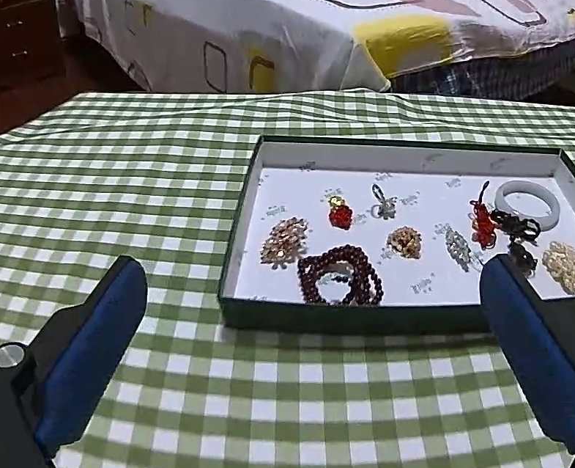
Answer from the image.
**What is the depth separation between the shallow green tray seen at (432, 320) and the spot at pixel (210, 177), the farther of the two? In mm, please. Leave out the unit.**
159

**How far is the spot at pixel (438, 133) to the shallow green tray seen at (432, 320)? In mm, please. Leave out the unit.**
273

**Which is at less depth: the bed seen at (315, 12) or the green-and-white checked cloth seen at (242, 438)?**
green-and-white checked cloth

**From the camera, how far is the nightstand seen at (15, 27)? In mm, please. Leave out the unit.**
1633

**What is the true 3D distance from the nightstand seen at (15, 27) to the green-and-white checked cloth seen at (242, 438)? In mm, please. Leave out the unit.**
2106

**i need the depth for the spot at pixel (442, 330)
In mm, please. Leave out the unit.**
300

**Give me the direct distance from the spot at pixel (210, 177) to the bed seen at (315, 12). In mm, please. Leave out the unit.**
394

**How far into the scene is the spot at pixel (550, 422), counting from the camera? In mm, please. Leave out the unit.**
75

